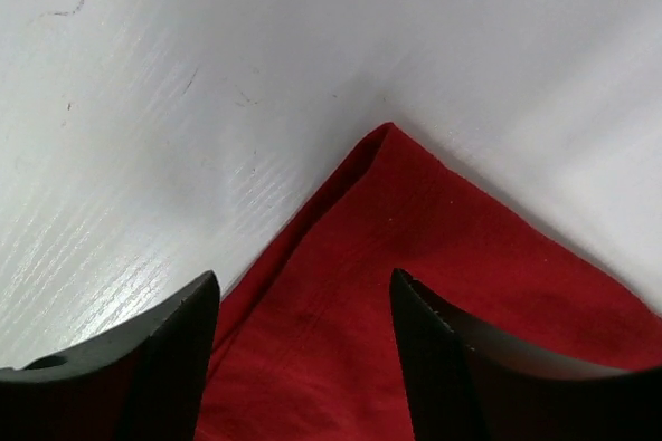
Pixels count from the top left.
**Report the depth value at the red cloth at [305, 412]. Tell me briefly.**
Close to 20.4 centimetres.

